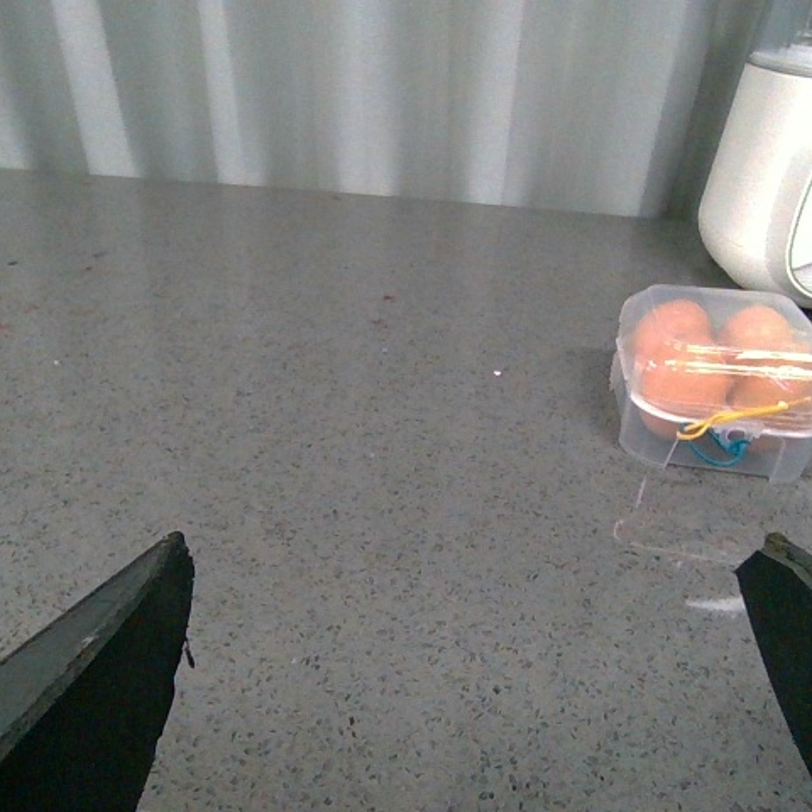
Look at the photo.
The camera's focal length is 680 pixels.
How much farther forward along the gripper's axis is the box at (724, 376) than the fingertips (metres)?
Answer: 0.211 metres.
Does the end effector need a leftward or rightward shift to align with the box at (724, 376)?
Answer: Right.
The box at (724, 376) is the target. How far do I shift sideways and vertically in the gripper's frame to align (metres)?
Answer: Right by 0.144 metres; down by 0.075 metres.
